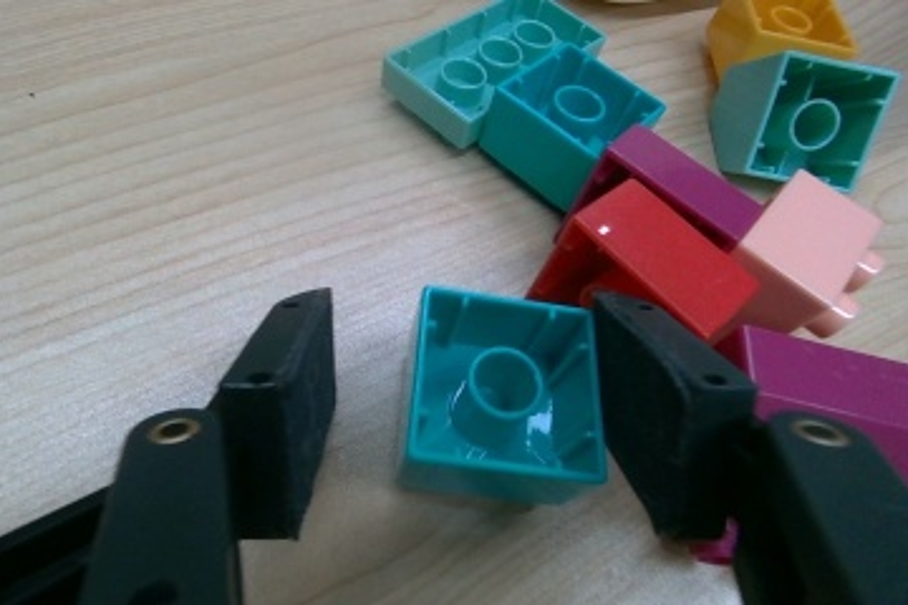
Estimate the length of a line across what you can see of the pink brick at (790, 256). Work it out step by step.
True size ≈ 2.0 cm
Opposite edges: (751, 233), (848, 291)
Size in pixels = sqrt((848 - 751)^2 + (291 - 233)^2) = 113 px
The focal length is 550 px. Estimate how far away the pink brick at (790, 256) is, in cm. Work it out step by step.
Distance = focal length * true size / size in pixels = 550 * 2.0 / 113 = 9.7 cm
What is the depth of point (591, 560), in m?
0.101
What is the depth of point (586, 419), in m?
0.080
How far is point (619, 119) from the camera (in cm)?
14.1
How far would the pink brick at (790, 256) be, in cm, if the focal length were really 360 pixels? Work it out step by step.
Distance = focal length * true size / size in pixels = 360 * 2.0 / 113 = 6.4 cm
